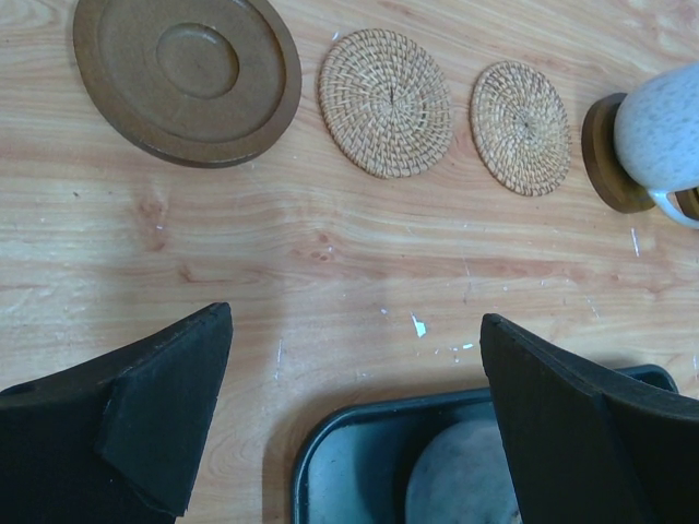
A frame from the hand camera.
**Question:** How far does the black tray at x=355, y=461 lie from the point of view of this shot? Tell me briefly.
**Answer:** About 0.243 m from the camera.

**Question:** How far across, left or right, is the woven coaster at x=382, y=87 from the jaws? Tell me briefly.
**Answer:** For the woven coaster at x=382, y=87: 0.014 m right.

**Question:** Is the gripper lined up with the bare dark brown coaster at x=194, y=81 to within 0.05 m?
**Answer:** Nope.

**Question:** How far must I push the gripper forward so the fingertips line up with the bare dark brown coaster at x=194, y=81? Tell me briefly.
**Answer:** The bare dark brown coaster at x=194, y=81: 0.129 m.

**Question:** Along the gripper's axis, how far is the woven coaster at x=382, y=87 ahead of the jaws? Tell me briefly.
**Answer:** Around 0.180 m forward.

